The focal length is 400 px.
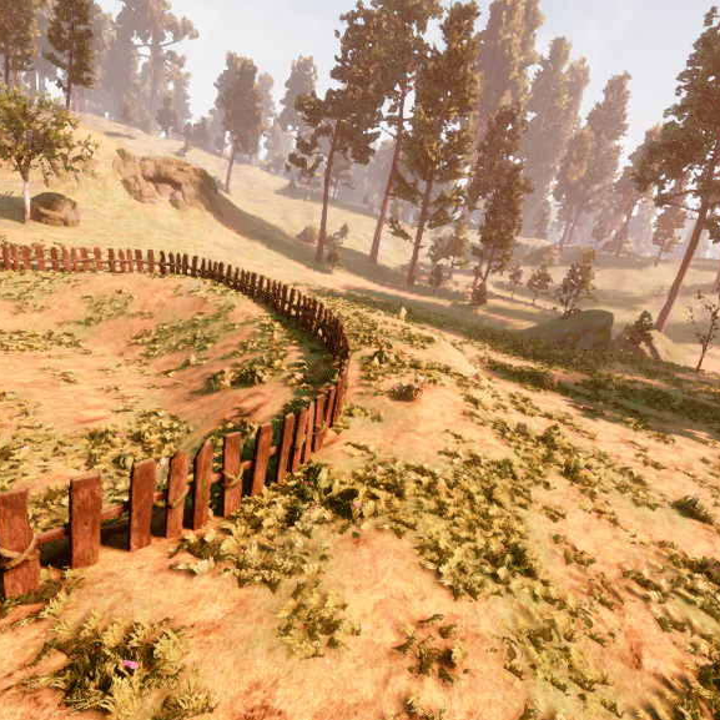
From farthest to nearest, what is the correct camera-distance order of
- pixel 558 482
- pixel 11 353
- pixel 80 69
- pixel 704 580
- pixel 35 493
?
pixel 80 69
pixel 11 353
pixel 558 482
pixel 35 493
pixel 704 580

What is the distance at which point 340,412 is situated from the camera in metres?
10.3

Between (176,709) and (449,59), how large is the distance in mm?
57920

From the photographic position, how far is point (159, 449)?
1023 centimetres

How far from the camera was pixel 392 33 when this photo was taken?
4829 centimetres

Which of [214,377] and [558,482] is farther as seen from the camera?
[214,377]

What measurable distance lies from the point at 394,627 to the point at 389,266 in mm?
62221

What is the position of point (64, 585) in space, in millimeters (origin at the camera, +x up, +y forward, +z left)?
(-2548, 4715, 3340)

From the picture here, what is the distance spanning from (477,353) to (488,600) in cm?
1769

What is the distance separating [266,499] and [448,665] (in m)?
3.56

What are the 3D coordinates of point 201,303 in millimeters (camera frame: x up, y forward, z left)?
(2598, 18427, 7205)

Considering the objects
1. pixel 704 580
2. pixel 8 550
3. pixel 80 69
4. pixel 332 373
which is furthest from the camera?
pixel 80 69

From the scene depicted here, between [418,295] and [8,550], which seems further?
[418,295]

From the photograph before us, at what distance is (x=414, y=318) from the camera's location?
99.1ft

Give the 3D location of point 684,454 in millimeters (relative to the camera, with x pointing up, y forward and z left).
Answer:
(-2975, 12346, -10254)

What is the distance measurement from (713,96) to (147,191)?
56.2 metres

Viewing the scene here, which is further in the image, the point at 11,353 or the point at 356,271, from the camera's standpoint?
the point at 356,271

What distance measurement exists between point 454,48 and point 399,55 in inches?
432

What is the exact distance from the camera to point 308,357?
14.0m

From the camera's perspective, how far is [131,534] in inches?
206

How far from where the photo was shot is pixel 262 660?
4.17m

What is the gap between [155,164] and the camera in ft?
166

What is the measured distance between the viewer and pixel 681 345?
4022 centimetres
